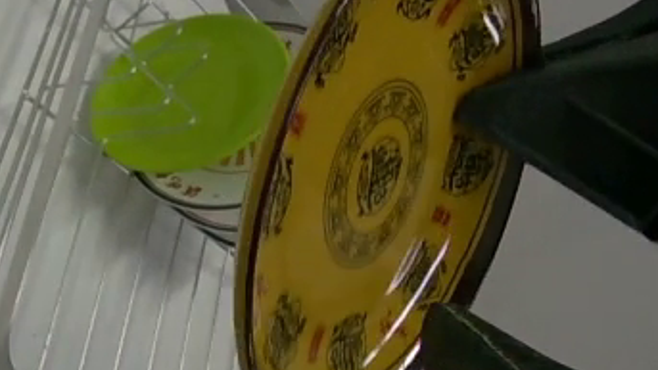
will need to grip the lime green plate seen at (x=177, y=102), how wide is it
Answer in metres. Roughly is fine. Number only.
0.15
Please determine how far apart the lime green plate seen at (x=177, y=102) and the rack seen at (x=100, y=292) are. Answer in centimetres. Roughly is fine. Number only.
14
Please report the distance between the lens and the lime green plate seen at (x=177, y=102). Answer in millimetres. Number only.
518
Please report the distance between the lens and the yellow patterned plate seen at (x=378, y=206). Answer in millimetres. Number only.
218
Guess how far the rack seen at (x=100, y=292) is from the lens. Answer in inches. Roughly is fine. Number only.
20
